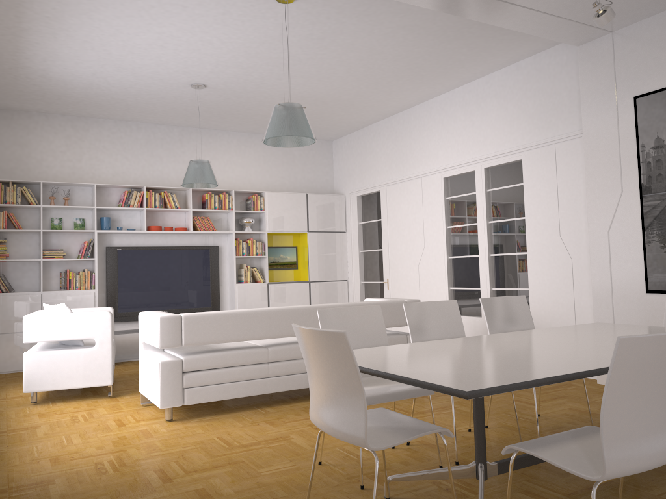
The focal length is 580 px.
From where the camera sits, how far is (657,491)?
290cm

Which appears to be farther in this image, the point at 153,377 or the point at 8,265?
the point at 8,265

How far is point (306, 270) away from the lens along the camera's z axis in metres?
9.59

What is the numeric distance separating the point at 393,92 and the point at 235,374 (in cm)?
445

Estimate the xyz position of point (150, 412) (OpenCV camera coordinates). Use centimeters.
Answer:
(-157, 150, 496)

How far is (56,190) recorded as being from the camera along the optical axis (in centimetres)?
800

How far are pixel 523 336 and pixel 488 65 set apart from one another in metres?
4.17

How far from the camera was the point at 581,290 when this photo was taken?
19.3ft

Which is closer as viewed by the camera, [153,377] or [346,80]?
[153,377]

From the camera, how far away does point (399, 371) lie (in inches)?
96.7

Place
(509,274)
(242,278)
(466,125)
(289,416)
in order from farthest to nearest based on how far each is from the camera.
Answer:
(242,278)
(466,125)
(509,274)
(289,416)

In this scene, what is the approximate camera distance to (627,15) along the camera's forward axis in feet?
16.6

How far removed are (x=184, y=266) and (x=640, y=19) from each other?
6.59 metres

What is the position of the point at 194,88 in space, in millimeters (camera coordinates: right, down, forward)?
(-1717, -1849, 7129)

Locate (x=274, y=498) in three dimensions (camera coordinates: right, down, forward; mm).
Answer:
(-303, 1346, 2968)

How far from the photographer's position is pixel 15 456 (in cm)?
383

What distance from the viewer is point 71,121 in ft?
27.0

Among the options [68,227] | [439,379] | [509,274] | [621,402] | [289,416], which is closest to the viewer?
[621,402]

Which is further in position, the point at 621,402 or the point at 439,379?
the point at 439,379

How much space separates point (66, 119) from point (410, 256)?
17.4 feet

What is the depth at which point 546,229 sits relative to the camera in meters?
6.28

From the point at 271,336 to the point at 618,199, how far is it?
3433 mm

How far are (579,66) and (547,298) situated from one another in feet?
7.96
